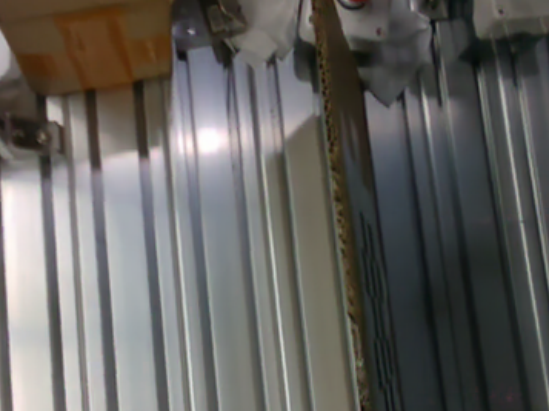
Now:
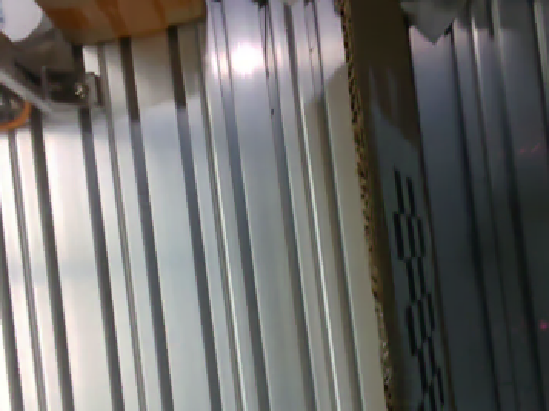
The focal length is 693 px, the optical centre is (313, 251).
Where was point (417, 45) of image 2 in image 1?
[371, 108]
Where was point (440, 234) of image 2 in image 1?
[396, 291]
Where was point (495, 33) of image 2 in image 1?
[443, 101]
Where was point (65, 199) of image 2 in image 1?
[19, 246]
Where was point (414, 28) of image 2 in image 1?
[369, 92]
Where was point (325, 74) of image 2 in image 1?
[285, 133]
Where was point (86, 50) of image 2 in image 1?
[50, 100]
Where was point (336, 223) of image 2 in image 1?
[294, 278]
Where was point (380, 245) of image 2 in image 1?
[355, 269]
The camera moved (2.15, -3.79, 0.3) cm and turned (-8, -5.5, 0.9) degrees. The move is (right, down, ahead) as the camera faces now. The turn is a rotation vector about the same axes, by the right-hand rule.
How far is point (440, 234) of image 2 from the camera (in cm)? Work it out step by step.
Same point in image 1: (396, 291)
Lens distortion: small
With the camera's turn undone = (396, 291) rotated by (8, 5.5, -0.9) degrees = (465, 192)
Parallax in y = 192 - 234 = -42 px
Pixels from centre = 192 - 251 = -59 px
Depth = (focal length * move down - pixels from centre * move ahead) / parallax = (693 * (-3.79) - (-59) * 0.3) / (-42) = (-2626.47 - (-17.7)) / (-42) = -2608.77 / (-42) = 62.1 cm
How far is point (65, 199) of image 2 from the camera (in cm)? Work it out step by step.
Same point in image 1: (19, 246)
Lens distortion: small
With the camera's turn undone = (19, 246) rotated by (8, 5.5, -0.9) degrees = (91, 154)
Parallax in y = 154 - 199 = -45 px
Pixels from centre = 154 - 251 = -97 px
Depth = (focal length * move down - pixels from centre * move ahead) / parallax = (693 * (-3.79) - (-97) * 0.3) / (-45) = (-2626.47 - (-29.1)) / (-45) = -2597.37 / (-45) = 57.7 cm
